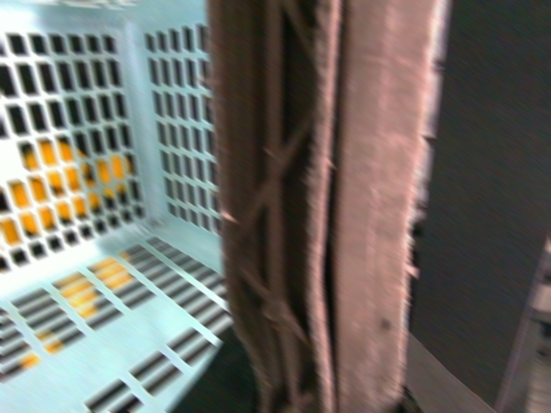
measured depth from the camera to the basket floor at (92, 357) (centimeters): 24.4
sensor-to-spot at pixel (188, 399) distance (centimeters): 6.5
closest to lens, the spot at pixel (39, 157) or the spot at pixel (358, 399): spot at pixel (358, 399)
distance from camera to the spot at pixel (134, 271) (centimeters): 32.7
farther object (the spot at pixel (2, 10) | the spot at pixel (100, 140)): spot at pixel (100, 140)
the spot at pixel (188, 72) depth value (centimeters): 30.2
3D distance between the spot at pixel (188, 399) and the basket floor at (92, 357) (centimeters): 22.0
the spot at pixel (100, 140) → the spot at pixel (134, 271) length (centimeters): 12.0
